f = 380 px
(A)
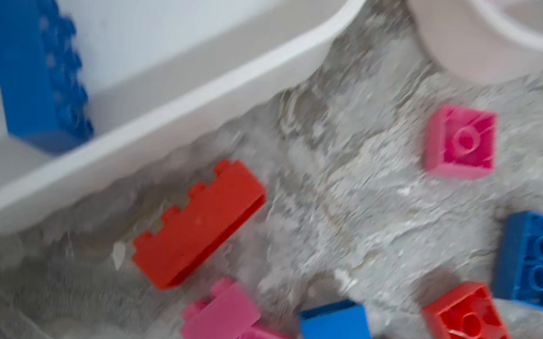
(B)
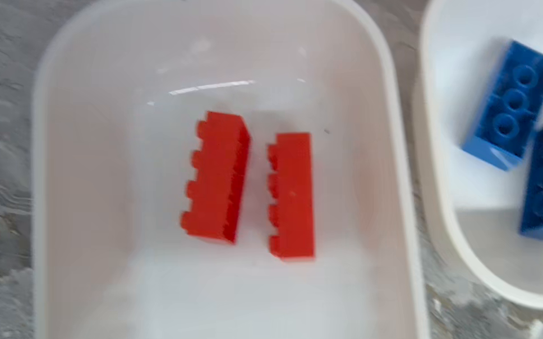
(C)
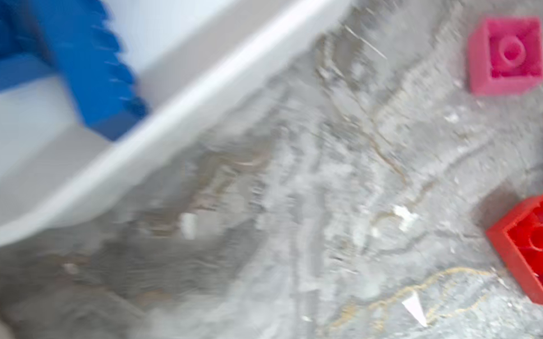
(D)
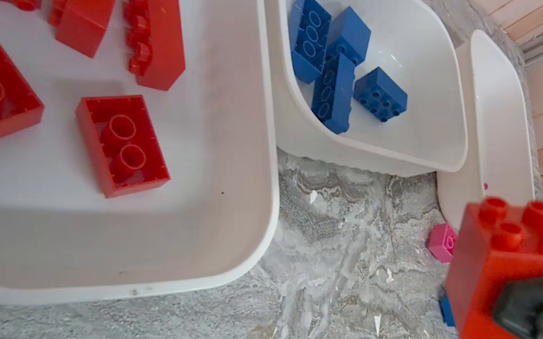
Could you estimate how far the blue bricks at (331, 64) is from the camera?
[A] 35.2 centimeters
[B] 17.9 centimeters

[A]

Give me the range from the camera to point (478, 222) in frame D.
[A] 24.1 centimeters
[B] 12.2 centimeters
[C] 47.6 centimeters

[B]

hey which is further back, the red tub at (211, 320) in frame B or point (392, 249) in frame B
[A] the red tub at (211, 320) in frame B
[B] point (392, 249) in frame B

[A]

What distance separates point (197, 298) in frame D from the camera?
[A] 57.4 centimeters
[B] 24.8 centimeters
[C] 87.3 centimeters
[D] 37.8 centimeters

[B]

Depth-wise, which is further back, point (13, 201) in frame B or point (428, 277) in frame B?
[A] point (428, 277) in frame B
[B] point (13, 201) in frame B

[B]

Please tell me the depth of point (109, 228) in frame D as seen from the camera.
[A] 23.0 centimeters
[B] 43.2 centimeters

[A]

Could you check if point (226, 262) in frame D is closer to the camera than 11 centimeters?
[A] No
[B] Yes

[A]

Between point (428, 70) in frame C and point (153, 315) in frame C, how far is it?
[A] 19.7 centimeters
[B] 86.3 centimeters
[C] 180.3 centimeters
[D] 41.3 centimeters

[A]

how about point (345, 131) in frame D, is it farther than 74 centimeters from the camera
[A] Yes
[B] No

[B]

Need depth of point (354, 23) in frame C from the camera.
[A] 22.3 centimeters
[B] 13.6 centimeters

[A]

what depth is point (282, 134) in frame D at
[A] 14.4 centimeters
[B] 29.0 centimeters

[B]

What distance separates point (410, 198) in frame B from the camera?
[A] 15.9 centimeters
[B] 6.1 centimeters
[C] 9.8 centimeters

[A]

